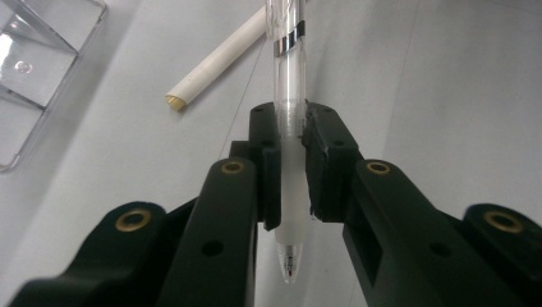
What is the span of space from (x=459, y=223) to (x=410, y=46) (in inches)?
6.02

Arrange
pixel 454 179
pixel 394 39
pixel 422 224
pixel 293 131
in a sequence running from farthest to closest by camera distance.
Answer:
pixel 394 39 → pixel 454 179 → pixel 293 131 → pixel 422 224

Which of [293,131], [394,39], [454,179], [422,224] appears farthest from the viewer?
[394,39]

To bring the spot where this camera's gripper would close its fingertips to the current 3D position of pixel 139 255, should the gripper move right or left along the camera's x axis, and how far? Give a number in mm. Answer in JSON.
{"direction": "left", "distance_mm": 31}

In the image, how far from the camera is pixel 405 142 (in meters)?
0.166

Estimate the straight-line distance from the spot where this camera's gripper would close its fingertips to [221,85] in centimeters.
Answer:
8.6

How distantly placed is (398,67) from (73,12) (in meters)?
0.222

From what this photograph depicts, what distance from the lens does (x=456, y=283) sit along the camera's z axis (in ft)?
0.157

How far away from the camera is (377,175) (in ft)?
0.253

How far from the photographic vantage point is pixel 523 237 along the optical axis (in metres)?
0.060

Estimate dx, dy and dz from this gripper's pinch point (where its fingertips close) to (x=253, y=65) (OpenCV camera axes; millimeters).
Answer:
(-16, -52, 72)

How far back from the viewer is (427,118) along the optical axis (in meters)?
0.170

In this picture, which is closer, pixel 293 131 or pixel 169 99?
pixel 293 131

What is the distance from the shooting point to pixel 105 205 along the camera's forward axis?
15.6cm

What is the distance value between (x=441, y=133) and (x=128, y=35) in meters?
0.211

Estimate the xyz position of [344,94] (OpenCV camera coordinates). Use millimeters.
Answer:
(46, -38, 174)

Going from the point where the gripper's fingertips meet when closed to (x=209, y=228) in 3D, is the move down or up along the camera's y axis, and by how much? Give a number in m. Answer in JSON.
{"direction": "down", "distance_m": 0.021}

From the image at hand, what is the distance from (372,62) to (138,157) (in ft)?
0.519

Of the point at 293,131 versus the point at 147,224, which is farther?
the point at 293,131

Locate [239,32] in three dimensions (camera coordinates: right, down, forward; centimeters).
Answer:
(-2.0, -7.7, 17.5)

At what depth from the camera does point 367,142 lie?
0.545 ft

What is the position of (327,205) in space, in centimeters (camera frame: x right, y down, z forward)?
(1.8, 1.6, 8.7)

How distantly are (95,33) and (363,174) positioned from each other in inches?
7.88

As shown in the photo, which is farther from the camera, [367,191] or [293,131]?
[293,131]

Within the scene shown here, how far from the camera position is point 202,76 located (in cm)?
16.7

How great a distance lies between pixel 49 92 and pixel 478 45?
0.919 feet

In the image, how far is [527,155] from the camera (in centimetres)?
16.5
